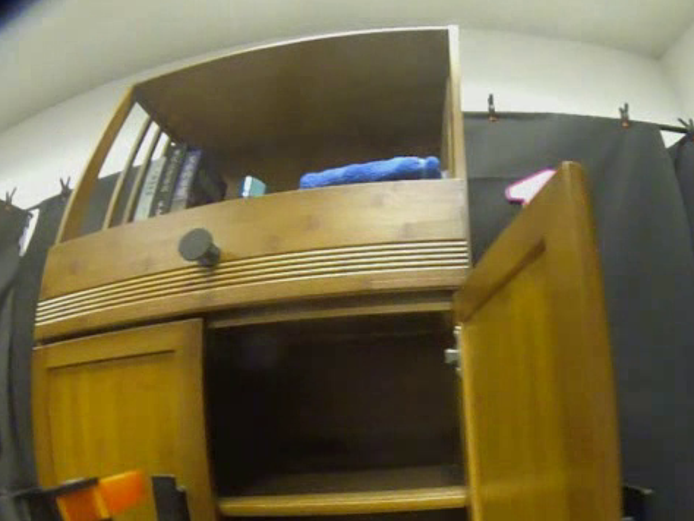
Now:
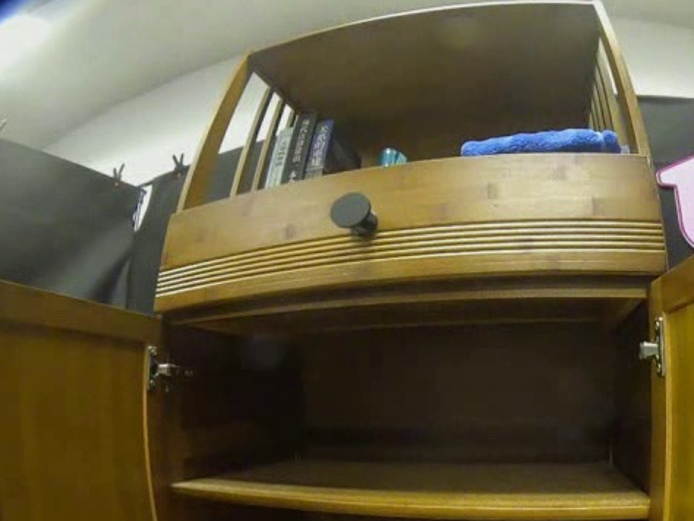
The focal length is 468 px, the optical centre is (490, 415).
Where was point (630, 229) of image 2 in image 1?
[438, 248]
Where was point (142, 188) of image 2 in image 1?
[30, 211]
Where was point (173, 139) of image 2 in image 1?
[70, 158]
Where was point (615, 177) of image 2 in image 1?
[427, 202]
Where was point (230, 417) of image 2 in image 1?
hidden
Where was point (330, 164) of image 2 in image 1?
[194, 194]
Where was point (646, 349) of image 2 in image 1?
[450, 355]
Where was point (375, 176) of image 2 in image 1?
[221, 210]
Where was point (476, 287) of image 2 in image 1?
[300, 310]
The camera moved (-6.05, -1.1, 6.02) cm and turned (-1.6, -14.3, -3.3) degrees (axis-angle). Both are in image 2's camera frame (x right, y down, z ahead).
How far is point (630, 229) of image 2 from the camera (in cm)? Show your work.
Match in image 1: (438, 248)
Lens distortion: too large to triangulate
Depth by eye ≈ 38.9 cm
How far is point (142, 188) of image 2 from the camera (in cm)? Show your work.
Match in image 1: (30, 211)
Lens distortion: too large to triangulate
Depth by eye ≈ 111.0 cm
